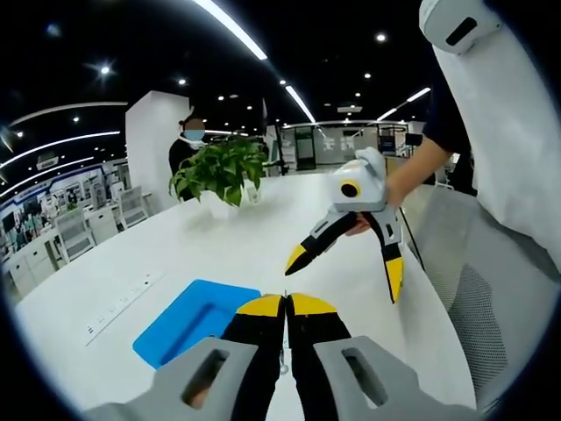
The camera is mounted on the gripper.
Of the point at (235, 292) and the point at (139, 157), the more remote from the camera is the point at (139, 157).
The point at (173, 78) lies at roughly 7 ft from the camera.
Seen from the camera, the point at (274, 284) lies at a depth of 1 ft.
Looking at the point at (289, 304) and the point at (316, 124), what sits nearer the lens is the point at (289, 304).
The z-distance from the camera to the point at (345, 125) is 17 ft.
